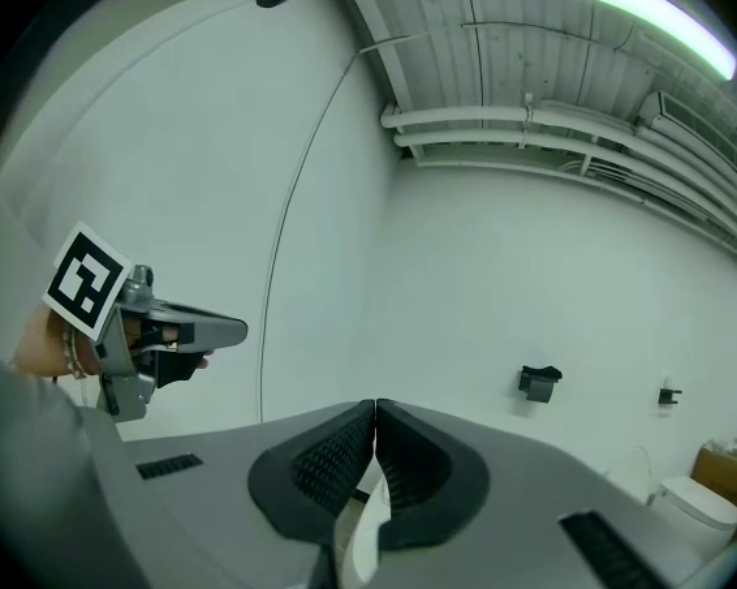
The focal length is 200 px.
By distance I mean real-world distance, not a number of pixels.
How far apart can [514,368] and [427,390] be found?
516 millimetres

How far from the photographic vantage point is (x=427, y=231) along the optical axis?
136.2 centimetres

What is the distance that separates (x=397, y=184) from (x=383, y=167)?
247mm

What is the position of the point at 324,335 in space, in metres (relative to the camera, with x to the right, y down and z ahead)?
(-0.235, 0.219, 1.031)

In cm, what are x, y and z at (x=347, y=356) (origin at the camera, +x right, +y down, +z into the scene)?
(-14.5, 41.2, 127.1)

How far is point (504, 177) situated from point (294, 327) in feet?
6.07

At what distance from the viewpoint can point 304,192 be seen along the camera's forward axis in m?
0.76

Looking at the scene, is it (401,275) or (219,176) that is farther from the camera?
(401,275)

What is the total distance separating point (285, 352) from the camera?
31.03 inches

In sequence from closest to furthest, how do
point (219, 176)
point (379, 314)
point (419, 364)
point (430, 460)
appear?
point (430, 460) → point (219, 176) → point (419, 364) → point (379, 314)

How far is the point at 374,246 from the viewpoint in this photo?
1.46 meters

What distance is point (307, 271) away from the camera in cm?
86.1

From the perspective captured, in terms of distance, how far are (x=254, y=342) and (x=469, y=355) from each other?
106.9 cm

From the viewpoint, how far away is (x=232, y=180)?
0.49 m

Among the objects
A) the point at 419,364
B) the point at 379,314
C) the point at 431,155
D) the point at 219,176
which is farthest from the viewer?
the point at 431,155

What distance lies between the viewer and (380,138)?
129.2 centimetres

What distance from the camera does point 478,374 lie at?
96.2cm

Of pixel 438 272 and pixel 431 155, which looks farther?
pixel 431 155

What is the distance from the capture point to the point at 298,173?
0.72 metres

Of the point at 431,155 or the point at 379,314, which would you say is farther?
the point at 431,155

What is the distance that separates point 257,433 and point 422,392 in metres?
1.16

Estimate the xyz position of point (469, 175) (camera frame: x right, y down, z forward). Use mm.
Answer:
(832, -1005, 1391)

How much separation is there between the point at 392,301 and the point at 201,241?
3.493 feet
